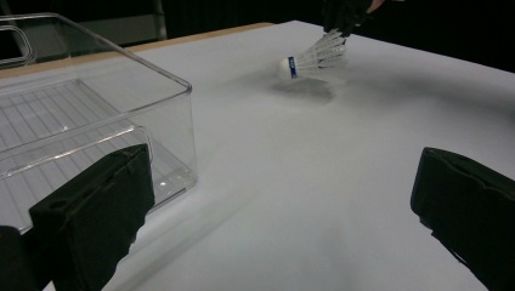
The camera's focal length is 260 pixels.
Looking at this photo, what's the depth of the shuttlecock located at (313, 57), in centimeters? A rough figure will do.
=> 31 centimeters
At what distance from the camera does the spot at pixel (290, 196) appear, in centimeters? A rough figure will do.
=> 20 centimeters
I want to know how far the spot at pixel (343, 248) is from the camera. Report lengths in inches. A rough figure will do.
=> 7 inches
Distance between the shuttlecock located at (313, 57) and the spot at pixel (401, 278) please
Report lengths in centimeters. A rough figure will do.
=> 24 centimeters
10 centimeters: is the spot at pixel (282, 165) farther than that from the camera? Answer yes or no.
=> Yes
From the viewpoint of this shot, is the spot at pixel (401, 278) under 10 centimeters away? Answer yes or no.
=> No
